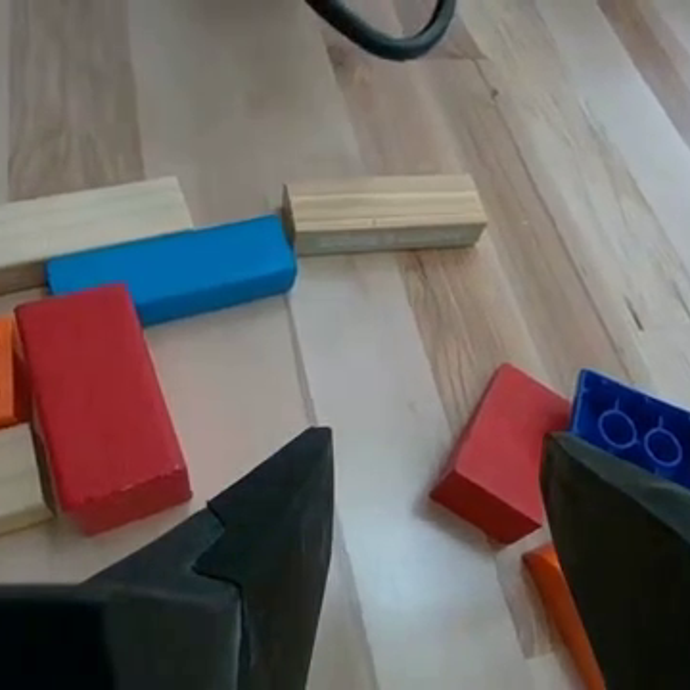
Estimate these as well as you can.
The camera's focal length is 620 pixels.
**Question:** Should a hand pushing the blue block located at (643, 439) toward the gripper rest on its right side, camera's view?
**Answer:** Yes

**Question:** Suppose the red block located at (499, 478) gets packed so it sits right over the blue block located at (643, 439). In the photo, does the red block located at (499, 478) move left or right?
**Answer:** Right

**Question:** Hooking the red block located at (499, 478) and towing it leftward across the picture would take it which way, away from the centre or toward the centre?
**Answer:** Toward the centre

